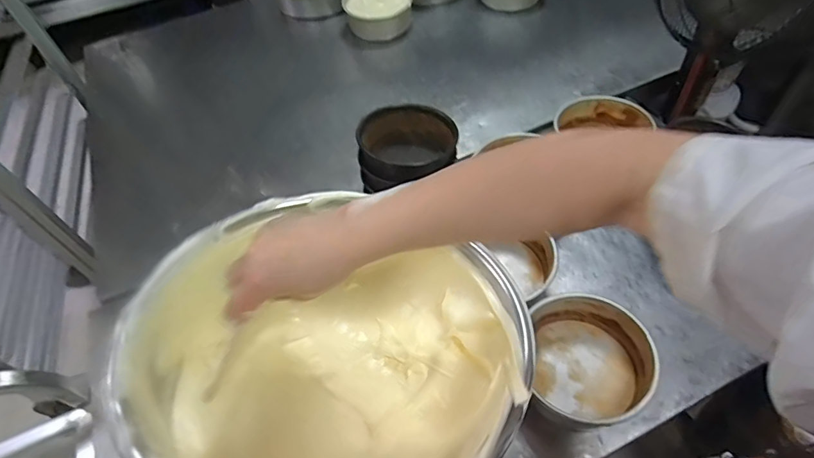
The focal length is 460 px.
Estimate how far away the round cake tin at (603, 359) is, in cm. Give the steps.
Edge pixels: (583, 293), (583, 430)
Physical size ~ 19.7 cm
Size in pixels = 430 - 293 = 137 px
Distance = focal length * physical size / size in pixels = 460 * 19.7 / 137 = 66.1 cm
